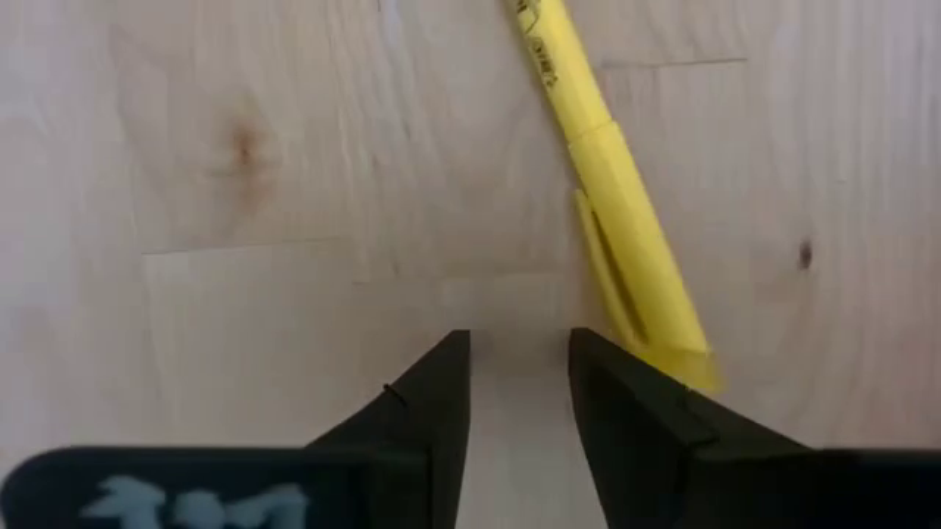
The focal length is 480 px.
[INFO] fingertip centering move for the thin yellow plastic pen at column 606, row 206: 1.8 centimetres right, 3.2 centimetres up
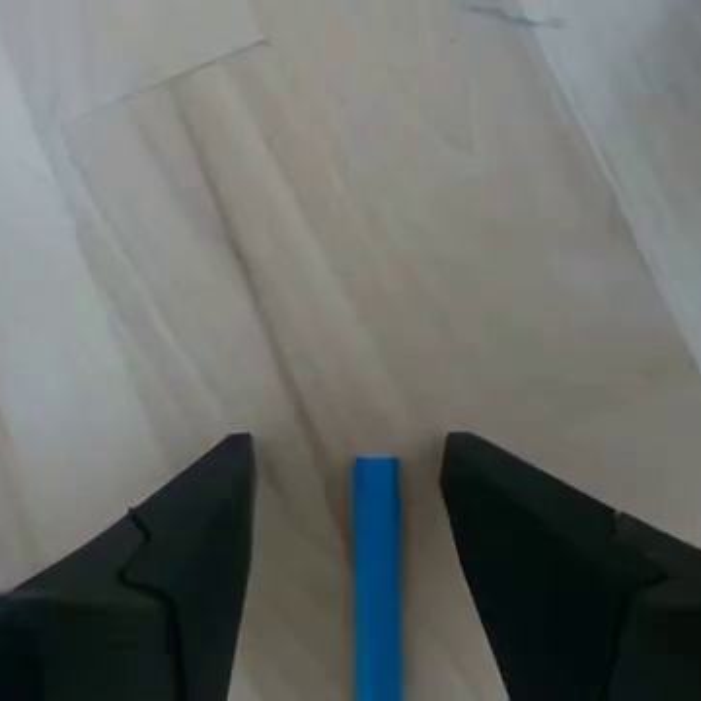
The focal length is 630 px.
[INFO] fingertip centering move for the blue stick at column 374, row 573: 0.2 centimetres right, 1.3 centimetres down
